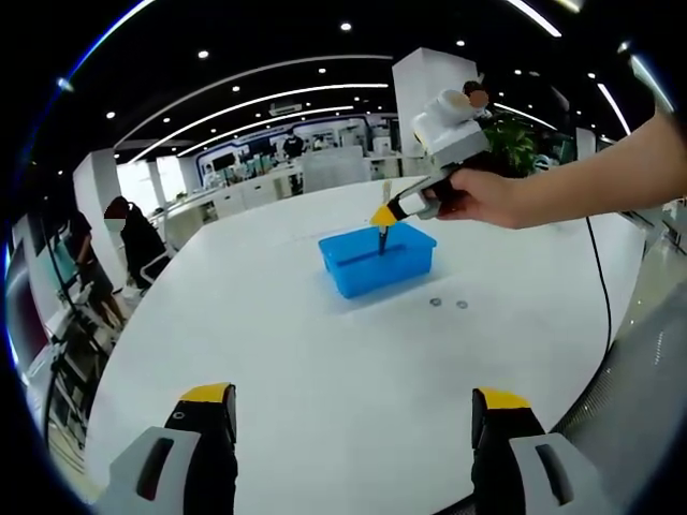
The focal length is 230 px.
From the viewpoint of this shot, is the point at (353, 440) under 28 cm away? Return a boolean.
true
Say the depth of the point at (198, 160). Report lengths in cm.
441.0
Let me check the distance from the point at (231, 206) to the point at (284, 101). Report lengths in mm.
3775
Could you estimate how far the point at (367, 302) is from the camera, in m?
0.329
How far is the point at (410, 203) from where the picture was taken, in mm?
245
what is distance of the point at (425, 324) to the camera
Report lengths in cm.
27.8
